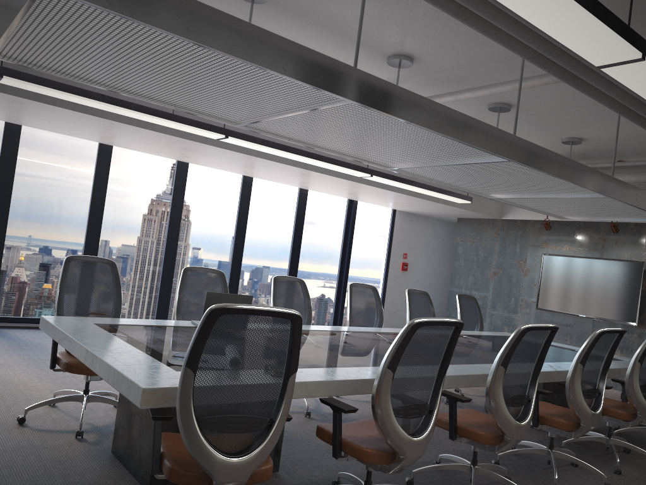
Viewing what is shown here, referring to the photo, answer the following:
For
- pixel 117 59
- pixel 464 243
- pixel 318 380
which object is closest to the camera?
pixel 318 380

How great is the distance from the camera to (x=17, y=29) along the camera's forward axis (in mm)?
2805

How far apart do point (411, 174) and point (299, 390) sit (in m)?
3.18

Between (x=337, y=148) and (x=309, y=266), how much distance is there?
18.1 feet

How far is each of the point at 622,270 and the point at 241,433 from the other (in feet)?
25.6

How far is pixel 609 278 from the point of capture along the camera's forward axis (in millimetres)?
8556

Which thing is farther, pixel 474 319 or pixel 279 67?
pixel 474 319

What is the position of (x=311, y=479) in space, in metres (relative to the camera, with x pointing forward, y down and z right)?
(3.51, 1.48, -0.07)

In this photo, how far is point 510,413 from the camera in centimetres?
347

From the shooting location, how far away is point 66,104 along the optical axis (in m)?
5.63

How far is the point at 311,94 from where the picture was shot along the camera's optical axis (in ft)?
10.7

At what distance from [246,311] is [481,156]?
2822 millimetres

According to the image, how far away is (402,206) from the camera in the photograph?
1033 centimetres

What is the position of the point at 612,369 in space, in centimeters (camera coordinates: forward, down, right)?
(493, 112, 256)

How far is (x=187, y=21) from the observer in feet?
8.44

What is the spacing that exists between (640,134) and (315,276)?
560 centimetres

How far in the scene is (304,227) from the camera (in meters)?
9.97

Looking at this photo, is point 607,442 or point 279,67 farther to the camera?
point 607,442

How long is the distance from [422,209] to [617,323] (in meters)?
3.77

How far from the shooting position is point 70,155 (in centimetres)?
750

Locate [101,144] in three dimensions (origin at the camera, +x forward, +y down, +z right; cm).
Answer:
(773, -135, -306)

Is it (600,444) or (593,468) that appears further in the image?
(600,444)

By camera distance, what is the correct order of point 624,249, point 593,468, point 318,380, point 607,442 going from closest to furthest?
point 318,380
point 593,468
point 607,442
point 624,249
